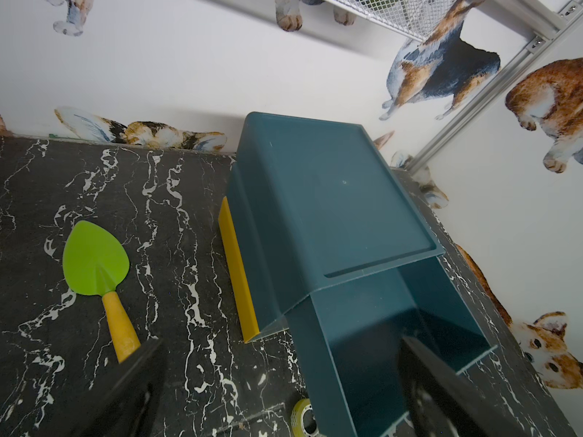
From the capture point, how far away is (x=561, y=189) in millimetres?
575

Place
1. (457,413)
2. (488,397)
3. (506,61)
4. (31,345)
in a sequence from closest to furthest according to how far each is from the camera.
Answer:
(457,413)
(31,345)
(488,397)
(506,61)

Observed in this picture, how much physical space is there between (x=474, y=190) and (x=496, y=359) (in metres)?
0.409

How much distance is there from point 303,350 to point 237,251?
0.166 m

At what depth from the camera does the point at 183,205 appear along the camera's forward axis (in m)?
0.435

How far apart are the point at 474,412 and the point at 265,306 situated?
0.767ft

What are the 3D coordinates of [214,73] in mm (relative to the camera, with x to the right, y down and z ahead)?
(-138, -243, 428)

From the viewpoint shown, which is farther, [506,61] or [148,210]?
[506,61]

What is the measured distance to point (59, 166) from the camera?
1.252 feet

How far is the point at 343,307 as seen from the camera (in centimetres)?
27.5

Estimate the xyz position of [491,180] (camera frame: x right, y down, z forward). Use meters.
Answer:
(0.548, -0.099, 0.687)

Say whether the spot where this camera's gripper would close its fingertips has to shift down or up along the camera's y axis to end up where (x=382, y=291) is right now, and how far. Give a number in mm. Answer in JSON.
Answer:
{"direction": "down", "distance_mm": 35}

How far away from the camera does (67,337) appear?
0.937 ft

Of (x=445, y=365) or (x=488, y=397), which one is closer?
(x=445, y=365)

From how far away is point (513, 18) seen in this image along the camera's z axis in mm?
535

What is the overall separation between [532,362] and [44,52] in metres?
1.125

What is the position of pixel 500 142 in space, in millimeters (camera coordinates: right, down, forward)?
(558, -192, 668)

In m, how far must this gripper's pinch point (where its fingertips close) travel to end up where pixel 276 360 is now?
0.308

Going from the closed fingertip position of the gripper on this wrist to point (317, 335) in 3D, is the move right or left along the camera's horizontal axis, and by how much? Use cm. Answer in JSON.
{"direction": "right", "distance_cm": 2.4}

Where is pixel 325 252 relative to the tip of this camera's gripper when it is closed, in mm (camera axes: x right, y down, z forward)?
(32, -20, 123)

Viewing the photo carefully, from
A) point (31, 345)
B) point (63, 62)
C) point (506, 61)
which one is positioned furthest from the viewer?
point (506, 61)

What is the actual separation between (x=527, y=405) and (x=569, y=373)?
164mm

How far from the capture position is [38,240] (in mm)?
322

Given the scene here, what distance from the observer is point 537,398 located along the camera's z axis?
1.732 feet

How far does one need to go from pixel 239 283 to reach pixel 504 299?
28.27 inches

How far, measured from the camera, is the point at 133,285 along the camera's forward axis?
340mm

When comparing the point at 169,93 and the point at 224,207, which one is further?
the point at 169,93
